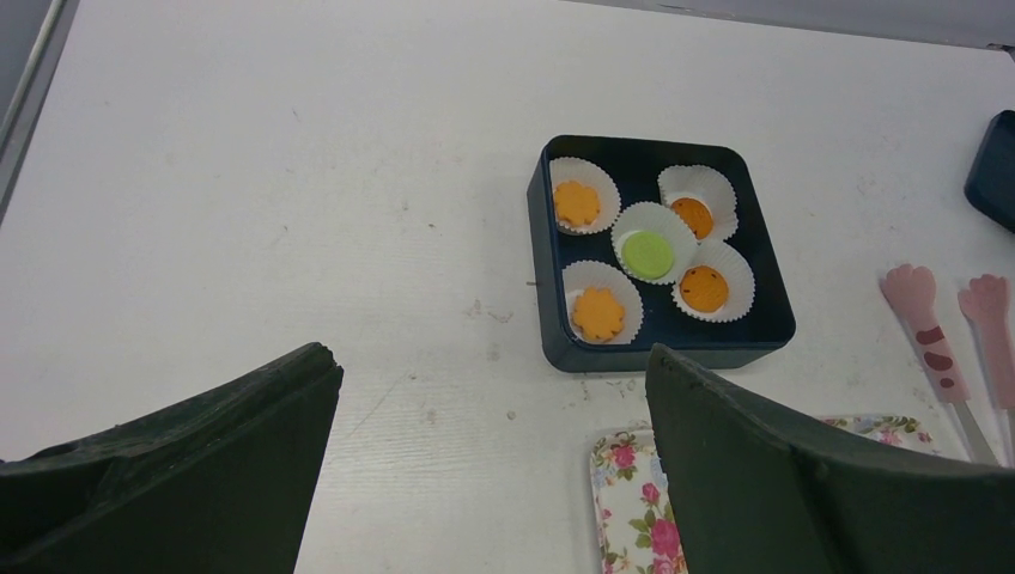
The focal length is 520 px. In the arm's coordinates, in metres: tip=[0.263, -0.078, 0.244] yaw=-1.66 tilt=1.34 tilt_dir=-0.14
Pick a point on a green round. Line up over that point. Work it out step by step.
Green round: at (646, 254)
Spot straight below the gripper: (433, 462)
Offset right in the picture ≈ 0.171 m
Offset up in the picture ≈ 0.178 m
Picture right, in the arm's axes = (cos(yaw), sin(yaw)) = (cos(-1.66), sin(-1.66)) = (-0.089, -0.996)
Picture up, in the arm's axes = (-sin(yaw), cos(yaw)) = (0.996, -0.089)
Move = offset right × picture right + offset up × picture up = 0.171 × (-0.089, -0.996) + 0.178 × (0.996, -0.089) = (0.162, -0.186) m
Target = tip + move = (0.263, -0.078) + (0.162, -0.186) = (0.425, -0.264) m
Length of the move = √(0.162² + (-0.186)²) = 0.247 m
Already lined up (within 0.02 m)? 0.247 ≥ 0.02, so no
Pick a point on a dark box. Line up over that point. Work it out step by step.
Dark box: at (724, 346)
Spot straight below the gripper: (433, 462)
Offset right in the picture ≈ 0.198 m
Offset up in the picture ≈ 0.079 m
Picture right, in the arm's axes = (cos(yaw), sin(yaw)) = (cos(-1.66), sin(-1.66)) = (-0.089, -0.996)
Picture up, in the arm's axes = (-sin(yaw), cos(yaw)) = (0.996, -0.089)
Move = offset right × picture right + offset up × picture up = 0.198 × (-0.089, -0.996) + 0.079 × (0.996, -0.089) = (0.061, -0.204) m
Target = tip + move = (0.263, -0.078) + (0.061, -0.204) = (0.324, -0.282) m
Length of the move = √(0.061² + (-0.204)²) = 0.213 m
Already lined up (within 0.02 m)? 0.213 ≥ 0.02, so no
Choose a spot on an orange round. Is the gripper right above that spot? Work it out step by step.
Orange round: at (688, 208)
Spot straight below the gripper: (433, 462)
Offset right in the picture ≈ 0.218 m
Offset up in the picture ≈ 0.231 m
Picture right, in the arm's axes = (cos(yaw), sin(yaw)) = (cos(-1.66), sin(-1.66)) = (-0.089, -0.996)
Picture up, in the arm's axes = (-sin(yaw), cos(yaw)) = (0.996, -0.089)
Move = offset right × picture right + offset up × picture up = 0.218 × (-0.089, -0.996) + 0.231 × (0.996, -0.089) = (0.211, -0.238) m
Target = tip + move = (0.263, -0.078) + (0.211, -0.238) = (0.474, -0.316) m
Length of the move = √(0.211² + (-0.238)²) = 0.318 m
Lined up (within 0.02 m)? 0.318 ≥ 0.02, so no
